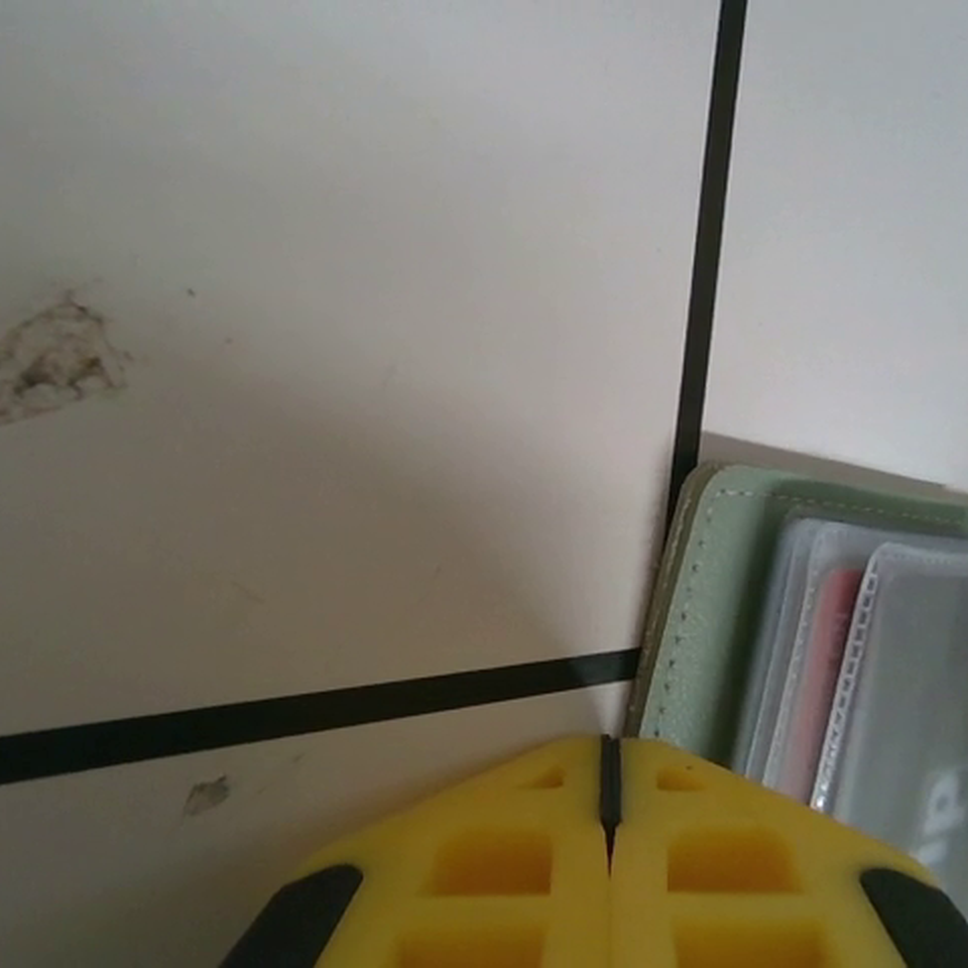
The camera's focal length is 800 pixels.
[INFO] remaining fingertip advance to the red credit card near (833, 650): 1.2cm
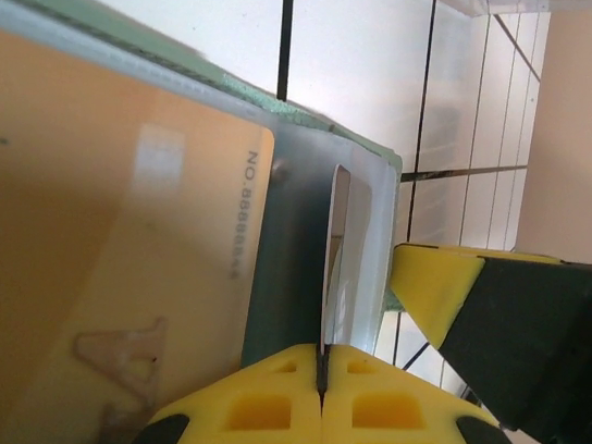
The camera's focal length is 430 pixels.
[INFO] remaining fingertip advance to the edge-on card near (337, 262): 3.2cm
